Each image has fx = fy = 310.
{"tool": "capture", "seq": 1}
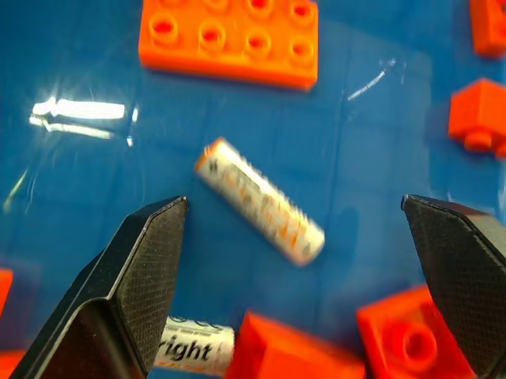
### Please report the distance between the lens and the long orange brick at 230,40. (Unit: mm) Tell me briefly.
106 mm, roughly.

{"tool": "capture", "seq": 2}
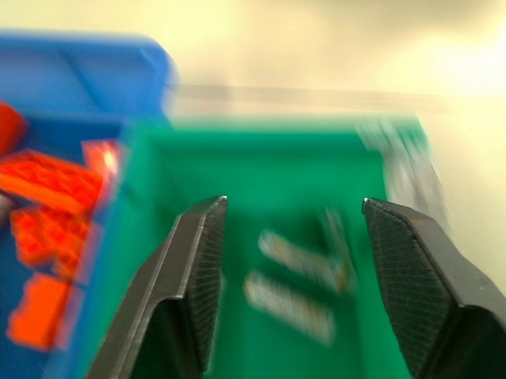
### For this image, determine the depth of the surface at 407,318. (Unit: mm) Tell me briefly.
I'd estimate 71 mm.

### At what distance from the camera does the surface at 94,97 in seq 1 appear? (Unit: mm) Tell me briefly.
It's roughly 106 mm from the lens.

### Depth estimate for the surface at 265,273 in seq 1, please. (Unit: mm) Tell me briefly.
Roughly 107 mm from the viewpoint.

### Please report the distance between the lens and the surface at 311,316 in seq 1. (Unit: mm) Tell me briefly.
107 mm from the camera.

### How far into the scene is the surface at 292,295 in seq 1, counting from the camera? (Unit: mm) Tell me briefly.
Roughly 107 mm from the viewpoint.

